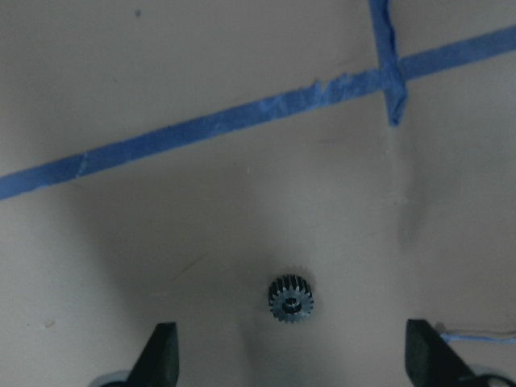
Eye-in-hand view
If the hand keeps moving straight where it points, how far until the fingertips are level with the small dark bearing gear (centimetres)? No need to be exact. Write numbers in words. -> two centimetres
